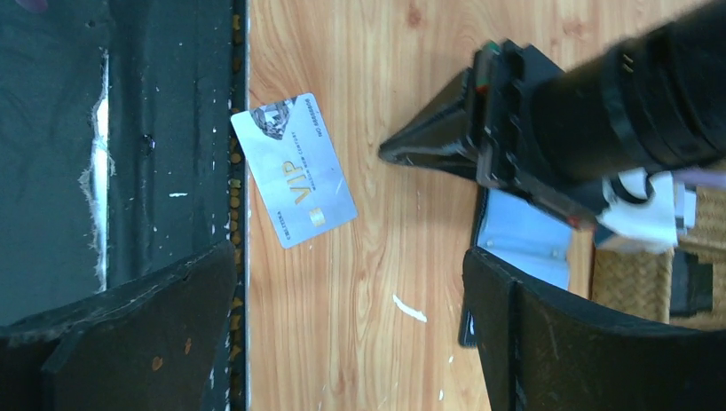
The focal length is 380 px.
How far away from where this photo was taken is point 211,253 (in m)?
0.13

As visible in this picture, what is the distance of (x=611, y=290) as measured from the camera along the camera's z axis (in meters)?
0.33

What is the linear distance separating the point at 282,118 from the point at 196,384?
161 millimetres

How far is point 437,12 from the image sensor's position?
0.28 m

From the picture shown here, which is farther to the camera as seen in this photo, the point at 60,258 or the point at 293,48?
the point at 293,48

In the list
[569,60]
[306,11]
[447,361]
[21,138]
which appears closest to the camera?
[21,138]

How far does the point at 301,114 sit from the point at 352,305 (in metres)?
0.13

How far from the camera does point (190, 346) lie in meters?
0.11

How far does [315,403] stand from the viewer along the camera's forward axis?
0.24 meters

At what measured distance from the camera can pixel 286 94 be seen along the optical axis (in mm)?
235

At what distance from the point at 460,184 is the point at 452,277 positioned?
70 millimetres

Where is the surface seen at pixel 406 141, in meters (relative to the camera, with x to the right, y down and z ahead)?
(0.026, -0.039, 0.231)

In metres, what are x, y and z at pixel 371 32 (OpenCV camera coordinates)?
(0.006, -0.118, 0.259)

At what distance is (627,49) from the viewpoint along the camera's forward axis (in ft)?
0.48

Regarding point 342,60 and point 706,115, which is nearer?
point 706,115

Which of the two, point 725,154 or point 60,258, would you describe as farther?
point 60,258

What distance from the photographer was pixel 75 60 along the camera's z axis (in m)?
0.19

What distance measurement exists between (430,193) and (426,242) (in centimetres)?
3.6

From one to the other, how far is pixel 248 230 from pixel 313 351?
87 millimetres

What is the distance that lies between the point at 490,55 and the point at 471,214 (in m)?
0.13

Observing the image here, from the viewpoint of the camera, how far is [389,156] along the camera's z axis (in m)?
0.25

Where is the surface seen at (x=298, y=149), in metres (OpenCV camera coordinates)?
(-0.040, -0.035, 0.238)

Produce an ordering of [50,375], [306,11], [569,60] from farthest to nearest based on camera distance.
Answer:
[569,60] > [306,11] > [50,375]
